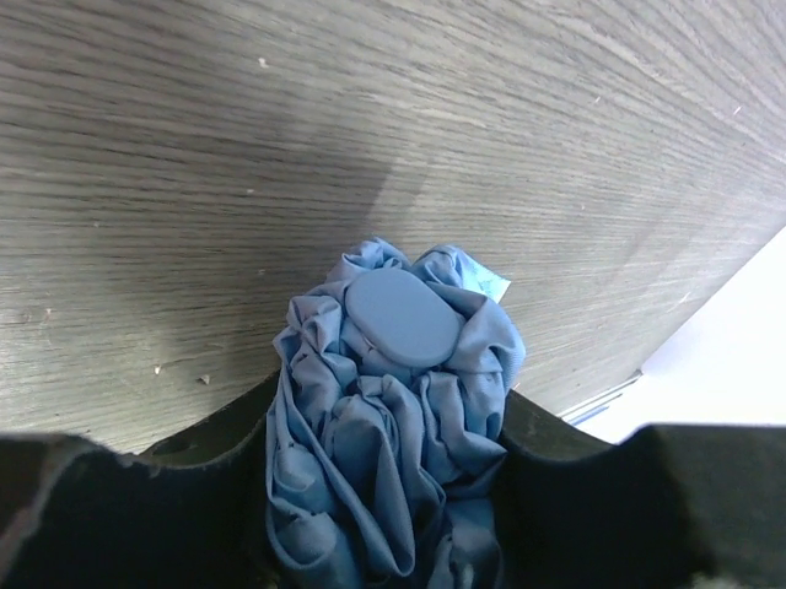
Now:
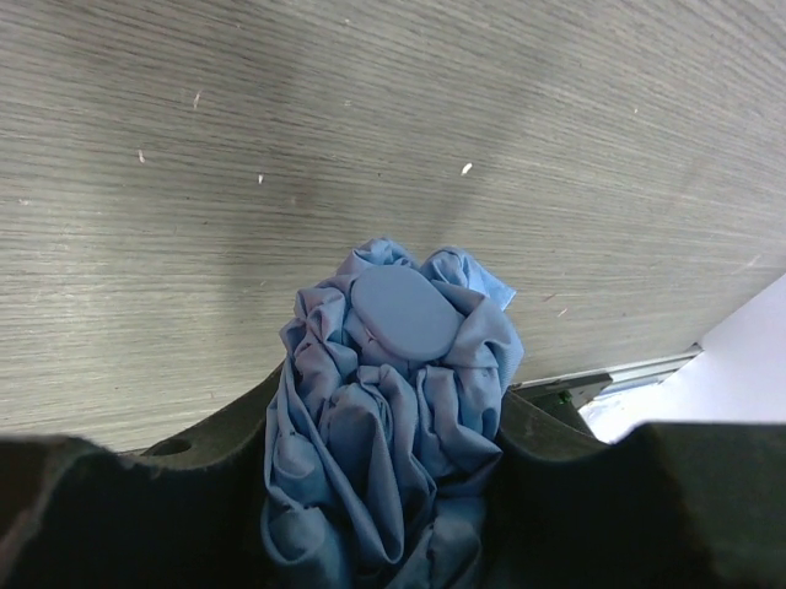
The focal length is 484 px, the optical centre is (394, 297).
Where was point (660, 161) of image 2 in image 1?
[607, 242]
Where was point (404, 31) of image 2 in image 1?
[328, 185]
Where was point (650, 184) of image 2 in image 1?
[598, 263]
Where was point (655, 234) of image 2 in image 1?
[603, 301]
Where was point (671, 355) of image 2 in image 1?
[615, 382]
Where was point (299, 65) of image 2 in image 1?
[193, 246]
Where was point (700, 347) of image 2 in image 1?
[641, 372]
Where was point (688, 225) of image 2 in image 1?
[632, 285]
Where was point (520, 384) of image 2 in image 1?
hidden
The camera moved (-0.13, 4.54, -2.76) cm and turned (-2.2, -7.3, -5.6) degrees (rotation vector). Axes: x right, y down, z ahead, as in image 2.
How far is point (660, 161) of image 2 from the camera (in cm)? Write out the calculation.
Match in image 1: (607, 242)
Lens distortion: small
Corrected for the turn = (607, 242) rotated by (2.2, 7.3, 5.6) degrees = (692, 244)
Shift in y = 244 - 161 = 83 px
Pixels from centre = 244 - 297 = -53 px
Depth = (focal length × move down - pixels from centre × move ahead) / shift = (484 × 4.54 - (-53) × (-2.76)) / 83 = (2197.36 - 146.28) / 83 = 2051.08 / 83 = 24.7 cm
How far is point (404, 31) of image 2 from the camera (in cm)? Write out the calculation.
Match in image 1: (328, 185)
Lens distortion: small
Corrected for the turn = (328, 185) rotated by (2.2, 7.3, 5.6) degrees = (402, 163)
Shift in y = 163 - 31 = 132 px
Pixels from centre = 163 - 297 = -134 px
Depth = (focal length × move down - pixels from centre × move ahead) / shift = (484 × 4.54 - (-134) × (-2.76)) / 132 = (2197.36 - 369.84) / 132 = 1827.52 / 132 = 13.8 cm
